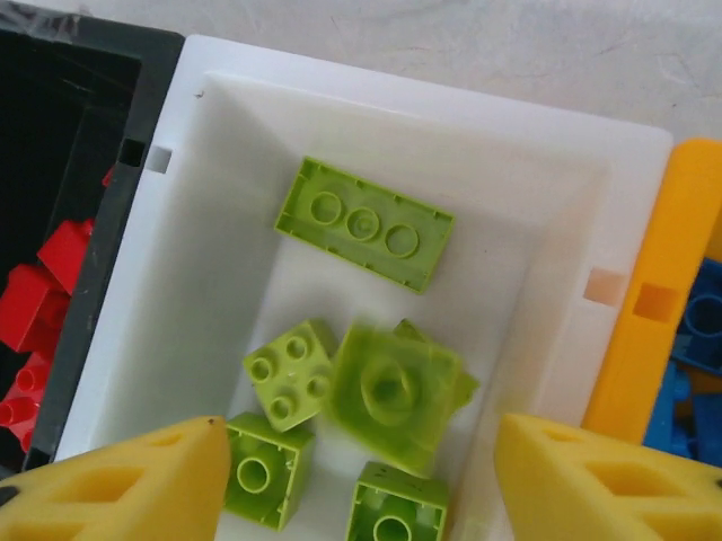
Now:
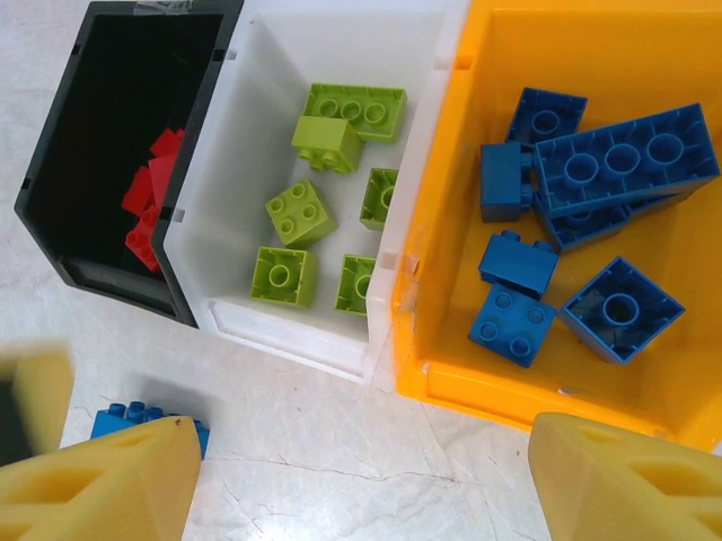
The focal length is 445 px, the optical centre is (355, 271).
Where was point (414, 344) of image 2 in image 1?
out of view
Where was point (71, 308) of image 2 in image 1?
out of view
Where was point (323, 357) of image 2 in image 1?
out of view
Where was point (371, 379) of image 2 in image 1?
out of view
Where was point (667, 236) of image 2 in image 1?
out of view
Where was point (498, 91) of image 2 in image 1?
hidden
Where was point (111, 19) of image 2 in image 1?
out of view
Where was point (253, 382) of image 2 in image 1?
out of view
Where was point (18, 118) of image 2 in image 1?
out of view
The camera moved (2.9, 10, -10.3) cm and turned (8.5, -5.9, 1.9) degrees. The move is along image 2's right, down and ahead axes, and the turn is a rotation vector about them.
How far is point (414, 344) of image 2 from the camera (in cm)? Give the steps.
In image 1: out of view, so can't triangulate
Depth ≈ 18.6 cm
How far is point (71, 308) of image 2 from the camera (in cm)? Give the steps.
In image 1: out of view, so can't triangulate
Depth ≈ 34.1 cm
